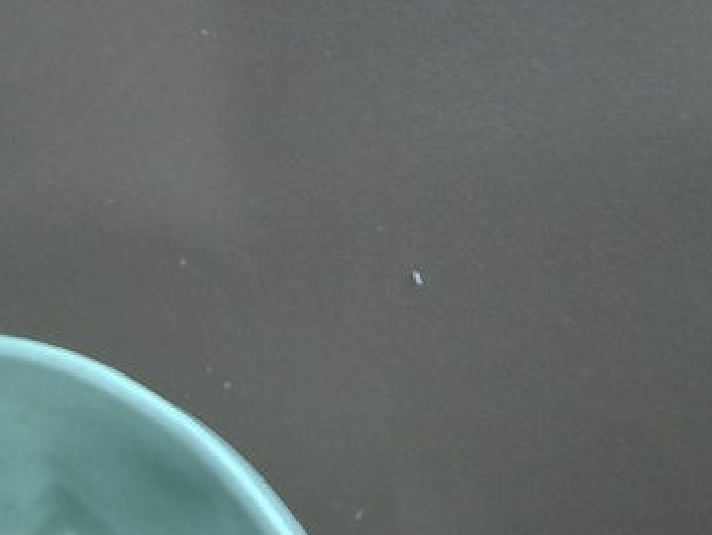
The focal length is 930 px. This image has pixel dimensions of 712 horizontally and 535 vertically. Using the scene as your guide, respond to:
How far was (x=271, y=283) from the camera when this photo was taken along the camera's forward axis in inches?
7.90

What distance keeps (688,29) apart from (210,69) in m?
0.10

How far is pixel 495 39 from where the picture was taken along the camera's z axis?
0.20 m

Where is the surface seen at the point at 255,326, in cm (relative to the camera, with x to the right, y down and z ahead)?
(-2.2, 1.3, 20.1)

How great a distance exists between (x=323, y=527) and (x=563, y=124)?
0.10 m

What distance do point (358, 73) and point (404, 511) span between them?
0.302 feet

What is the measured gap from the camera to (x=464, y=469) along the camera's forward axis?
19.1 centimetres

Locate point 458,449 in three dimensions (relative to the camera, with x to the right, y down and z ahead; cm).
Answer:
(2.1, 3.6, 19.1)

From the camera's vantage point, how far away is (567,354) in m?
0.19

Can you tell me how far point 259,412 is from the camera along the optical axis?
0.20 metres

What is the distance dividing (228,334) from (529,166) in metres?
0.07

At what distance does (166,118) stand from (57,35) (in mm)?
35

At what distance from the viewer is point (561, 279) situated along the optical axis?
0.19 meters

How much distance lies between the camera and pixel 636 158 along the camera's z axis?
7.42 inches

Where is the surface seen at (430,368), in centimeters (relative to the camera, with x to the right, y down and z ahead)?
(1.5, 2.1, 19.3)

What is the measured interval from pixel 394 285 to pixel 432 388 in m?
0.02

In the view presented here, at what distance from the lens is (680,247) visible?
0.19m

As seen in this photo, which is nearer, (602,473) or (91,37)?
(602,473)

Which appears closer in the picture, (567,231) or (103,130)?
(567,231)

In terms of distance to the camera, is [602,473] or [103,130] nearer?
[602,473]

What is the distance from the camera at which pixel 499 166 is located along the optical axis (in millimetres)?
193
